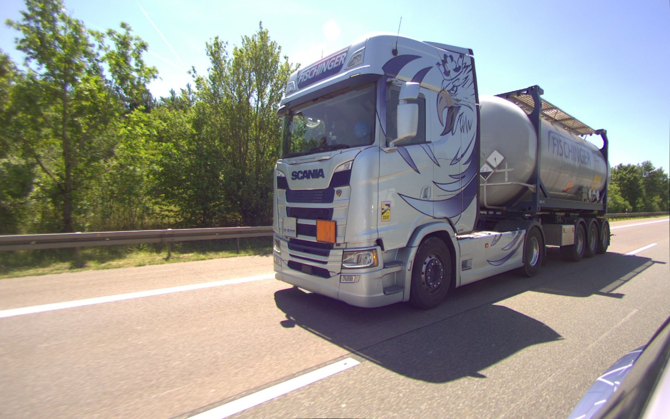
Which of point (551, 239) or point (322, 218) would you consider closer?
point (322, 218)

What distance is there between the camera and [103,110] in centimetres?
1098

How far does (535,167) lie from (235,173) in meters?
10.1

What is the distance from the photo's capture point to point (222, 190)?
13.2 m

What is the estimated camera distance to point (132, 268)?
7.50 m

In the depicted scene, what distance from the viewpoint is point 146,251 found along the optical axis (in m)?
10.7

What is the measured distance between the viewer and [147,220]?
12.6 m

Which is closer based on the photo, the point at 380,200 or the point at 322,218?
the point at 380,200

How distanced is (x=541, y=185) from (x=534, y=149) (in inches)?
33.2

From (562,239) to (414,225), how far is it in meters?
6.06

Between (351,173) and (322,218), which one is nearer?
(351,173)

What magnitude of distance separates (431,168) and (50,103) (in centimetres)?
1229

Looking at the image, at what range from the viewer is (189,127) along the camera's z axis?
15004 mm

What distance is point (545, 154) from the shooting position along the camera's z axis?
297 inches

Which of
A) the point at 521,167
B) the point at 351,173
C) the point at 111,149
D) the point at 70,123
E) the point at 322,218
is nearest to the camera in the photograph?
the point at 351,173

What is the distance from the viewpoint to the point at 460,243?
564 centimetres

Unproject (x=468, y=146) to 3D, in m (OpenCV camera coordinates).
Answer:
(2.19, -0.90, 5.51)

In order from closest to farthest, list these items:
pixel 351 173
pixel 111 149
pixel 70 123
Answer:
pixel 351 173
pixel 70 123
pixel 111 149

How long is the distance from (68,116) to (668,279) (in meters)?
16.1

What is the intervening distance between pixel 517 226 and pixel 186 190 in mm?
11364

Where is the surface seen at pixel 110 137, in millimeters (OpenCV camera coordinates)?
(-7277, -2168, 11436)

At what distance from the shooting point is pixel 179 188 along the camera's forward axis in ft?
48.8

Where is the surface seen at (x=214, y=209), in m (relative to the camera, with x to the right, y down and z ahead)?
(-4.35, 0.14, 12.97)
